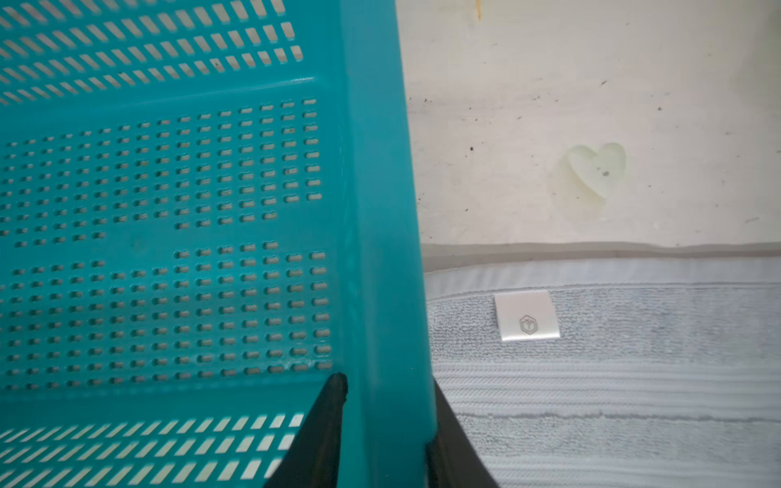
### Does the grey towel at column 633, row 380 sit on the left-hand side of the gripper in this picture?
Nope

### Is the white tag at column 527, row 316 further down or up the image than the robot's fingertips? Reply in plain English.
In the image, the white tag at column 527, row 316 appears further up.

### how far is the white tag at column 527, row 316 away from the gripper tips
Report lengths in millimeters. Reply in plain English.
approx 111 mm

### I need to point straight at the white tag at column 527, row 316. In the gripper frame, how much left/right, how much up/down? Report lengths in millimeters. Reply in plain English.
To line the gripper up with the white tag at column 527, row 316 in its own frame, it should move 88 mm to the right and 25 mm down.

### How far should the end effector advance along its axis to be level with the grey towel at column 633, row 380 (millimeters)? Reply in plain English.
40 mm from the fingertips.

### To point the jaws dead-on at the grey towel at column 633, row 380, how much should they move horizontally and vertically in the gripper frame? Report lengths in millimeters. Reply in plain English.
It's 144 mm to the right and 50 mm down in the gripper's frame.

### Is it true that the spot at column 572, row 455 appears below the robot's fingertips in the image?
Yep.

